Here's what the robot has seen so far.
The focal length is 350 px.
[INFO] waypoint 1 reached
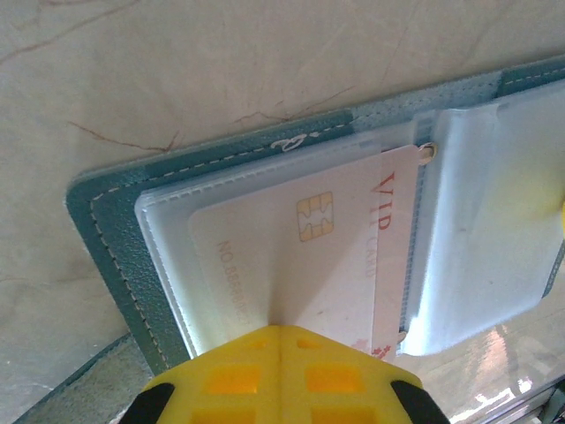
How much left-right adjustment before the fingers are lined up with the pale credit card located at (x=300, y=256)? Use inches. From here, 0.2 inches to the right.
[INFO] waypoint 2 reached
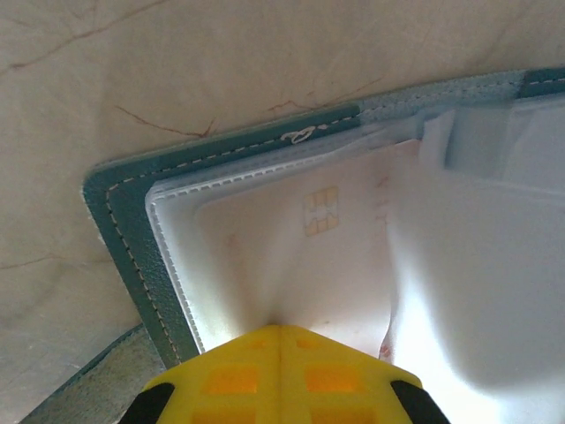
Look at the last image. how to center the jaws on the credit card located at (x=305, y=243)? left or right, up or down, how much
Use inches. Roughly 0.2 inches to the right and 1.2 inches up.
